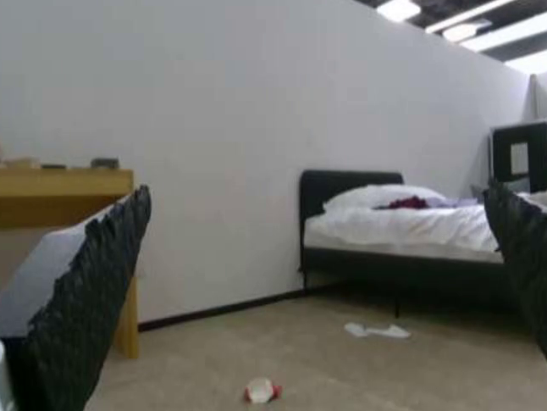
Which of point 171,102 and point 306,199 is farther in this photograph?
point 306,199

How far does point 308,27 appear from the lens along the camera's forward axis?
11.737 feet

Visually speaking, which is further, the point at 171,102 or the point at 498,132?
the point at 498,132

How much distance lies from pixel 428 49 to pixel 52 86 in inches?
151.38

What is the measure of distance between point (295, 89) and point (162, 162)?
4.146 feet

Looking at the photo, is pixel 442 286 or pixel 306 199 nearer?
pixel 442 286

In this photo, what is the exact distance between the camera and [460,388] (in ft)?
5.416

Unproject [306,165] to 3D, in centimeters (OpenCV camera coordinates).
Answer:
(28.7, -26.0, 352.8)

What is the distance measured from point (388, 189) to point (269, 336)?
150.7cm

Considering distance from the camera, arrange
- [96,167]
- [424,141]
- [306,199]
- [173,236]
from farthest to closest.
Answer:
[424,141] > [306,199] > [173,236] > [96,167]

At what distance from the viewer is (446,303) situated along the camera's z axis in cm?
297.7

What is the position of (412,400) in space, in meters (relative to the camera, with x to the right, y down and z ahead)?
(0.544, 0.568, 1.580)

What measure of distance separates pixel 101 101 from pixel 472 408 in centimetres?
234.7

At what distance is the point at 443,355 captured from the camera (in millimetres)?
2022

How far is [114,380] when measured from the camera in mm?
1965

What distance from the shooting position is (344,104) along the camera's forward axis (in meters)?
3.821

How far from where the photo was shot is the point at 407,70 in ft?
14.344

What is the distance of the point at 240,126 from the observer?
316.0 centimetres

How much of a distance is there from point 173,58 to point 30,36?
0.852m

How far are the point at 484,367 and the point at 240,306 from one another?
177.3 cm

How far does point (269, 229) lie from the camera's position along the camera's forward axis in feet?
10.795

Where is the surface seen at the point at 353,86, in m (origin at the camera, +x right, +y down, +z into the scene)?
(0.770, -0.852, 3.893)

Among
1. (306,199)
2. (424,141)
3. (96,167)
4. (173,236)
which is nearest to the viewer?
(96,167)
